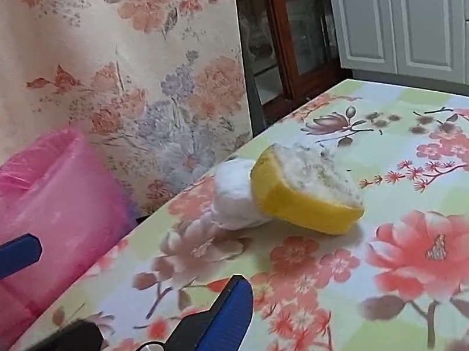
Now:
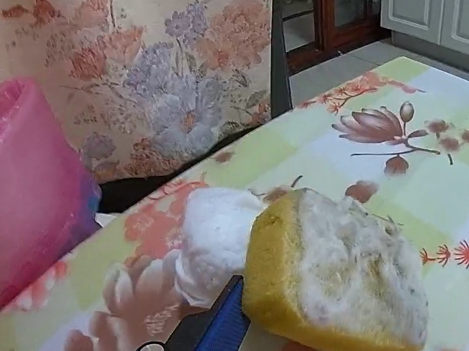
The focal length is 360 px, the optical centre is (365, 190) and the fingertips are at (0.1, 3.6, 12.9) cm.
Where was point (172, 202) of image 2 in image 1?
[200, 188]
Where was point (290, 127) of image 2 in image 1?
[270, 135]
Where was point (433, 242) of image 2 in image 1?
[371, 174]
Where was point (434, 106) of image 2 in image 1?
[370, 105]
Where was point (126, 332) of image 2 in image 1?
[180, 261]
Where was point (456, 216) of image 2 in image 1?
[385, 160]
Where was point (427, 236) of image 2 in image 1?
[367, 173]
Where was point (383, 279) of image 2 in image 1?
[328, 177]
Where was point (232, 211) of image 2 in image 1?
[244, 166]
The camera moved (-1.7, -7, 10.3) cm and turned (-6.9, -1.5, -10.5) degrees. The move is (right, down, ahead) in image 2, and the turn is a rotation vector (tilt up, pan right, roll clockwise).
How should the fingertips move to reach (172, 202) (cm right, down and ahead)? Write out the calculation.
Match in image 1: (200, 188)
Lens distortion: noticeable, but triangulation still works here
With the camera's turn undone = (200, 188) rotated by (6.9, 1.5, 10.5) degrees = (216, 116)
Disparity in y = 116 - 202 = -86 px
Pixels from centre = 116 - 190 = -74 px
Depth = (focal length * move down - pixels from centre * move ahead) / disparity = (360 * (-7) - (-74) * 10.3) / (-86) = (-2520 - (-762.2)) / (-86) = -1757.8 / (-86) = 20.4 cm
Right of the camera ≈ -12.1 cm
Down from the camera ≈ 0.8 cm
Offset = (right, down, depth) - fingertips = (-12.1, 0.8, 20.4) - (0.1, 3.6, 12.9) = (-12.2, -2.8, 7.5) cm
Between the fingers? no
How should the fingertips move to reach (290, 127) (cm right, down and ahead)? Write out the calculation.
Match in image 1: (270, 135)
Lens distortion: small
With the camera's turn undone = (270, 135) rotated by (6.9, 1.5, 10.5) degrees = (293, 74)
Disparity in y = 74 - 127 = -53 px
Pixels from centre = 74 - 190 = -116 px
Depth = (focal length * move down - pixels from centre * move ahead) / disparity = (360 * (-7) - (-116) * 10.3) / (-53) = (-2520 - (-1194.8)) / (-53) = -1325.2 / (-53) = 25.0 cm
Right of the camera = (x - centre x) * depth / focal length = (290 - 365) * 25.0 / 360 = -5.2 cm
Down from the camera = (y - centre y) * depth / focal length = (127 - 190) * 25.0 / 360 = -4.4 cm
Offset = (right, down, depth) - fingertips = (-5.2, -4.4, 25.0) - (0.1, 3.6, 12.9) = (-5.3, -8.0, 12.1) cm
Between the fingers? no
